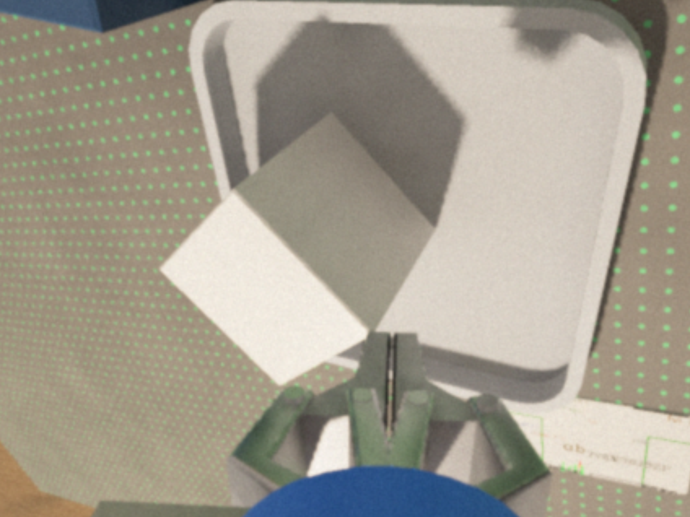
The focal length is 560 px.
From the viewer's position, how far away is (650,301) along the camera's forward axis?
21.6 cm

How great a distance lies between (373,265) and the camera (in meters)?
0.201

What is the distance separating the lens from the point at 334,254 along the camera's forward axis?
0.628ft

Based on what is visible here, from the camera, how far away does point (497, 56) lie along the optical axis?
0.189m

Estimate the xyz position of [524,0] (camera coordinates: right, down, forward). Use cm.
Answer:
(5.6, -8.0, 17.2)

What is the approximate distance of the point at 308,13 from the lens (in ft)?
0.640

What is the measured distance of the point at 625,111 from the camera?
16.7 centimetres

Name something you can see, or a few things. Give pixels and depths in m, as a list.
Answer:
- box [303,252]: 0.183 m
- tray [454,153]: 0.215 m
- card [615,443]: 0.262 m

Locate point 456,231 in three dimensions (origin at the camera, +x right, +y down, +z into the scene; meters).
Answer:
(0.048, -0.011, 0.234)

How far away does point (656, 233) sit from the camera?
20.1 centimetres

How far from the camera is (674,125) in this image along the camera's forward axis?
179 millimetres

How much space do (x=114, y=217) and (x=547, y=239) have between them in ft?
0.790

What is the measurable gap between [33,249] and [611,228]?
0.359 meters
